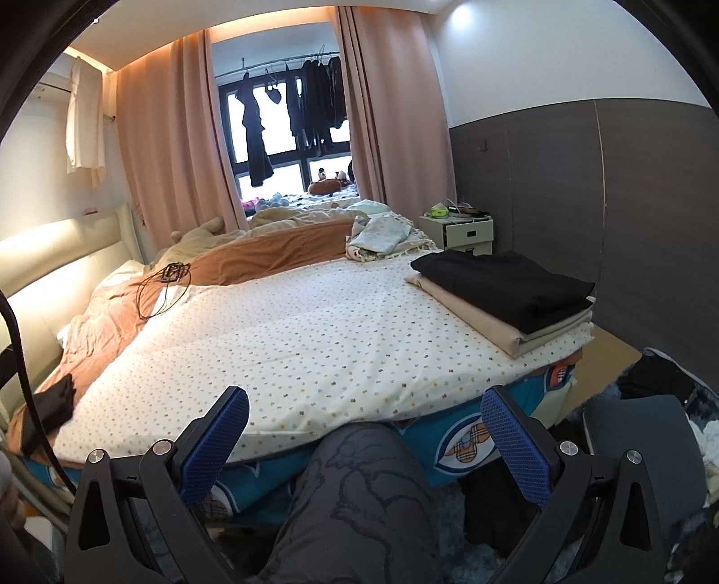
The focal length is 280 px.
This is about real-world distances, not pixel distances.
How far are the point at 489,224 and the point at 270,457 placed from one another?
6.148 feet

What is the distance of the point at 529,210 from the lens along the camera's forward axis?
4.665ft

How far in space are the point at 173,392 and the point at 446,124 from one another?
2.401m

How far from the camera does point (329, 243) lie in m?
1.272

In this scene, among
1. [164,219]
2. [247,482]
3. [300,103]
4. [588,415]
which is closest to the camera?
[247,482]

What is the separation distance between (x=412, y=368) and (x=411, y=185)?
180.9 cm

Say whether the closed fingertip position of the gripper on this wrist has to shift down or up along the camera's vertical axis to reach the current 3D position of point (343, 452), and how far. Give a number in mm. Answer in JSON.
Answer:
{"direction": "down", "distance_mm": 149}

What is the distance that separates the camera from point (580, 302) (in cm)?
46.4

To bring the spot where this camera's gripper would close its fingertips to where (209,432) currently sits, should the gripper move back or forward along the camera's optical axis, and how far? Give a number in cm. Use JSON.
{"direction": "back", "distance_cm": 5.1}

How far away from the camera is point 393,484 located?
0.904ft

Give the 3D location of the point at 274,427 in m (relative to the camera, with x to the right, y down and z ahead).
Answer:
(-0.138, 0.181, 0.387)

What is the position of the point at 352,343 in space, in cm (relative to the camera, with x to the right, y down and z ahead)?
(-2.3, 6.6, 55.6)

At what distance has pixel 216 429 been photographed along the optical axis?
8.3 centimetres

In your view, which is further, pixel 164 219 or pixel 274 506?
pixel 164 219

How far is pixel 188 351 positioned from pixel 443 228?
63.03 inches

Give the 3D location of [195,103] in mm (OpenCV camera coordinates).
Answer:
(-1213, -1498, 1297)

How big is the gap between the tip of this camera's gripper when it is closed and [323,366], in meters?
0.386

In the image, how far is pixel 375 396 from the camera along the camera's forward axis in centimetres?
41.8

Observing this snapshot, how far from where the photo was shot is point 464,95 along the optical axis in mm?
1540

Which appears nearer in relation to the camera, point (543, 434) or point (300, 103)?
point (543, 434)

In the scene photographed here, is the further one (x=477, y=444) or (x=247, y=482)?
(x=477, y=444)

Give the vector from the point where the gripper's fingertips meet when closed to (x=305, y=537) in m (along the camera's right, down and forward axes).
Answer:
(-0.062, 0.201, 0.085)

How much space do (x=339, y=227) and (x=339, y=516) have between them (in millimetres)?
1232

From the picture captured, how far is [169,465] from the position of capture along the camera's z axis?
0.060m

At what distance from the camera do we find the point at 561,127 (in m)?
0.929

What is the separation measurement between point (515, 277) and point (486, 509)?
0.573m

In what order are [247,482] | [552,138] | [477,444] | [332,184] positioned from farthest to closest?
[332,184]
[552,138]
[477,444]
[247,482]
